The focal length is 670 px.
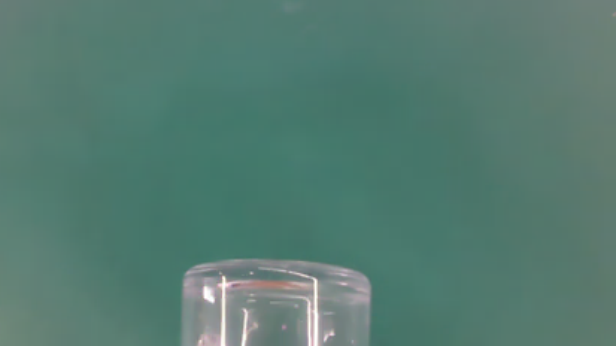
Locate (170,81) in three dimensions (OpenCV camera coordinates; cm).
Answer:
(-8.9, -5.9, 43.6)

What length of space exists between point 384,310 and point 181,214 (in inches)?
5.46

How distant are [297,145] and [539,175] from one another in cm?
14.4

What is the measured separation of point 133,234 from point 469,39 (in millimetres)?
240

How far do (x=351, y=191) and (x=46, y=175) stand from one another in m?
0.20

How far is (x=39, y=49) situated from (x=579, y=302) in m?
0.37

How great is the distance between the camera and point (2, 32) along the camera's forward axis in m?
0.45

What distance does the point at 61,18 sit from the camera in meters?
0.45

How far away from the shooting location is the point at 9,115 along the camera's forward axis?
0.44 m

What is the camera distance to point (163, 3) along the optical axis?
44.7cm

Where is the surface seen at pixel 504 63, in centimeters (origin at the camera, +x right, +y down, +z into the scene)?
(11.8, -6.6, 41.9)

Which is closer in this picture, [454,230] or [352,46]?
[454,230]

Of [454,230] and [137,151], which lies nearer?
[454,230]

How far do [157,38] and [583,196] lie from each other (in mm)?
281

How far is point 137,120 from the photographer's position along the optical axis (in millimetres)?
433

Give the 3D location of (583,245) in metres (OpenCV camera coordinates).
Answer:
(0.158, 0.042, 0.395)

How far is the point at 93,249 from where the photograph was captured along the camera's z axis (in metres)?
0.42

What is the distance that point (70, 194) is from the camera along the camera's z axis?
1.406ft

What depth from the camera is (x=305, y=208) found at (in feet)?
1.35

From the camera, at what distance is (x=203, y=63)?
0.44 meters
